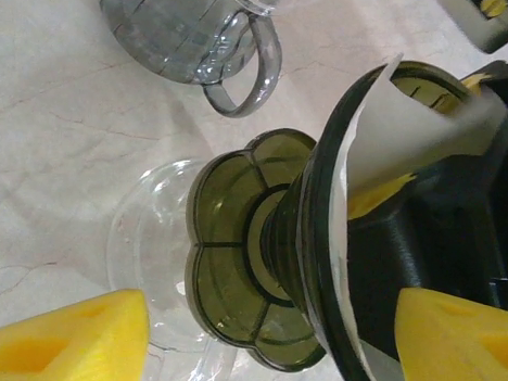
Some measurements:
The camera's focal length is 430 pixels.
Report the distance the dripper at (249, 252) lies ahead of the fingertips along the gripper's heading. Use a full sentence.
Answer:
The fingertips would come level with the dripper at (249, 252) after a forward move of 6.2 centimeters.
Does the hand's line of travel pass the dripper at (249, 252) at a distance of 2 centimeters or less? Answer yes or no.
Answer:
No
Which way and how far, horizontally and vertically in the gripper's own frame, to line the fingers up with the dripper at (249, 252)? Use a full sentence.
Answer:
In the end effector's frame, pointing the fingers straight at the dripper at (249, 252) calls for a shift of 0.8 centimeters to the left and 3.5 centimeters down.
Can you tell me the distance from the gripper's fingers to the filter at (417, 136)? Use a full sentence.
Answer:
The filter at (417, 136) is located 6.0 centimeters from the end effector's fingertips.
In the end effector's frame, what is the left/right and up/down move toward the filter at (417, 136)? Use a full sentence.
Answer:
The alignment correction needed for the filter at (417, 136) in gripper coordinates is 4.0 centimeters to the right and 2.5 centimeters up.
